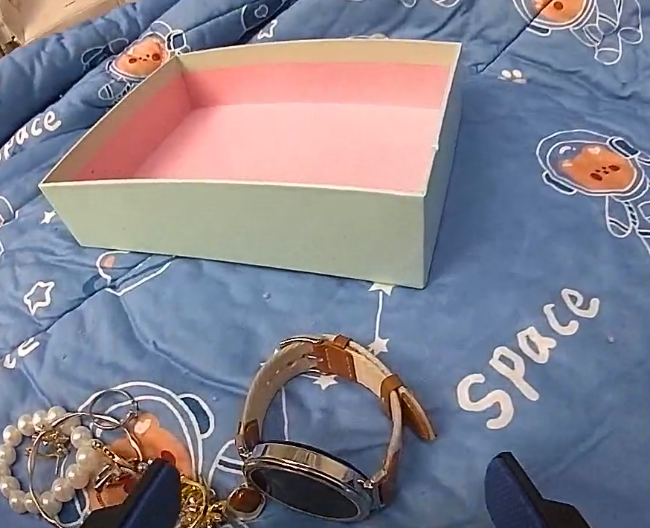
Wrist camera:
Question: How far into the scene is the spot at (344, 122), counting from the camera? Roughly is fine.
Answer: 28 centimeters

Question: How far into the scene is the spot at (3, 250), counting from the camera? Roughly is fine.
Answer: 25 centimeters

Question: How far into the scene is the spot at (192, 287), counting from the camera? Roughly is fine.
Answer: 20 centimeters

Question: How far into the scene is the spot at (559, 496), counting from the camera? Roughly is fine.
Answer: 12 centimeters

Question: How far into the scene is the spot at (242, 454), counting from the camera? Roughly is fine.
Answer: 13 centimeters

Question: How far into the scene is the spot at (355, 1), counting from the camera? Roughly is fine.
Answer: 31 centimeters

